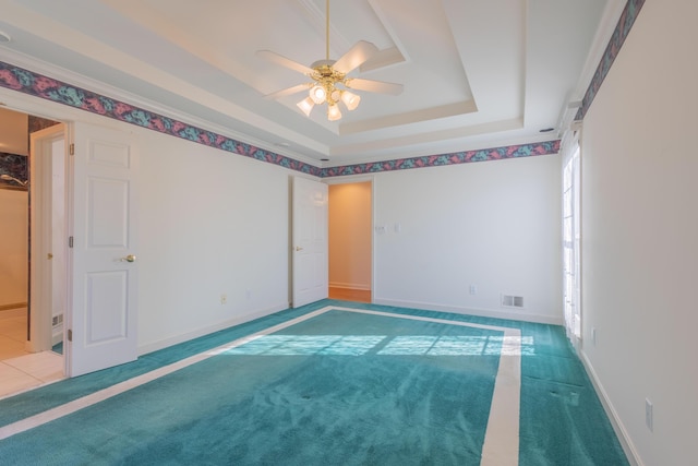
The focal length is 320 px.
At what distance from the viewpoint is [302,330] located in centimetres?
404

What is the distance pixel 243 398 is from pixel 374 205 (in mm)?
3798

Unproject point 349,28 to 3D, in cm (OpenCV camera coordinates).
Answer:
(0, -157, 250)

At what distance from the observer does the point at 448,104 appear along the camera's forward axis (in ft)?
12.9

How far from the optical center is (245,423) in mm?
2074

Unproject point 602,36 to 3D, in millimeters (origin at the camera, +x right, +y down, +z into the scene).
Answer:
(1678, -1299, 2146)

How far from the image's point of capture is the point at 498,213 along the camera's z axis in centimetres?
462

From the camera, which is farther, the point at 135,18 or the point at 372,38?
the point at 372,38

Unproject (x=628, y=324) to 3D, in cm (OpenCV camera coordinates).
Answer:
(155, 51, 180)

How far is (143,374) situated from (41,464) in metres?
1.05

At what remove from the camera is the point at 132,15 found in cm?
216

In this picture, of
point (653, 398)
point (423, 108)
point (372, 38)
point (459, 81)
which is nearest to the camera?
point (653, 398)

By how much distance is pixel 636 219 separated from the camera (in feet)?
5.48

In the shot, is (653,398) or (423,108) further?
(423,108)

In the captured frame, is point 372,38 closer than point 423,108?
Yes

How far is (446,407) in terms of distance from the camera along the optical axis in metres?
2.26

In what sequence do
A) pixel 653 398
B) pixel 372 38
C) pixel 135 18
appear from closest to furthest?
pixel 653 398, pixel 135 18, pixel 372 38

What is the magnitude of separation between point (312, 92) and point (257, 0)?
668 mm

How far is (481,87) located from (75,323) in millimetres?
4179

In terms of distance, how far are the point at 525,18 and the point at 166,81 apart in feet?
9.50

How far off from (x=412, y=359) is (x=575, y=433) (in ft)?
4.52

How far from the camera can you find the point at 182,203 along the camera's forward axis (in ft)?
11.8

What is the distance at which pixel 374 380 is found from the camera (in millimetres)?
2688
